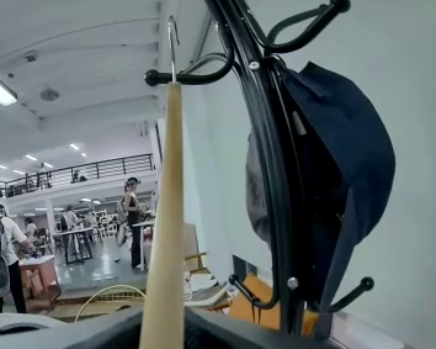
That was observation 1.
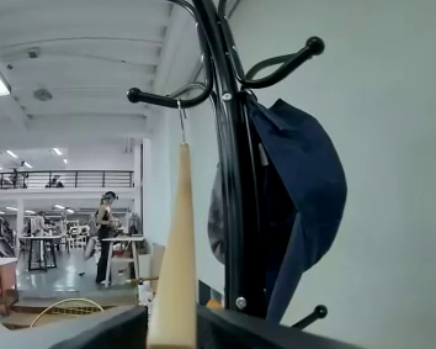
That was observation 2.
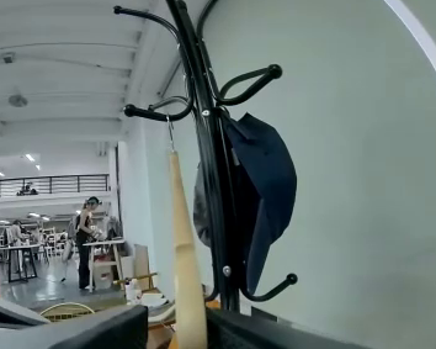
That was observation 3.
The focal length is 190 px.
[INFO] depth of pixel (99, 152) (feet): 11.3
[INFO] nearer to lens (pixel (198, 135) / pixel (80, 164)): pixel (198, 135)
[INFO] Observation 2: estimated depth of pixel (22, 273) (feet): 6.2
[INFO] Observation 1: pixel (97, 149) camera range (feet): 11.3
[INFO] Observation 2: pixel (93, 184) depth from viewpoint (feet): 11.2
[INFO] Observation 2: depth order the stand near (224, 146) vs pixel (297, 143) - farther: stand near (224, 146)
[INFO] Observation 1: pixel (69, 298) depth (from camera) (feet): 4.9
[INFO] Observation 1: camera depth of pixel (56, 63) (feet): 4.6
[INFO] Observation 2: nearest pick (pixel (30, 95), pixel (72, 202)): pixel (30, 95)
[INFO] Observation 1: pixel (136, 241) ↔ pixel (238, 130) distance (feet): 8.3
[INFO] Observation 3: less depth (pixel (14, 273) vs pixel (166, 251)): pixel (166, 251)
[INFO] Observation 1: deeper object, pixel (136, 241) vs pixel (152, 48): pixel (136, 241)
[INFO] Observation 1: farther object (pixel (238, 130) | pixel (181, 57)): pixel (181, 57)
